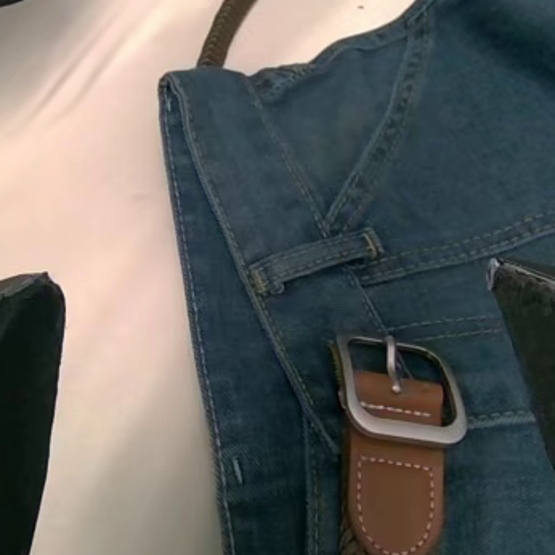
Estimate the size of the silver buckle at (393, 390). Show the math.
Actual size ≈ 3.9 cm
Edge pixels: (344, 387), (459, 394)
Size in the image = √((459 - 344)² + (394 - 387)²) = 115 px
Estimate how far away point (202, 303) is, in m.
0.252
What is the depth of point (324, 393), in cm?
22.5
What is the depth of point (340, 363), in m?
0.215
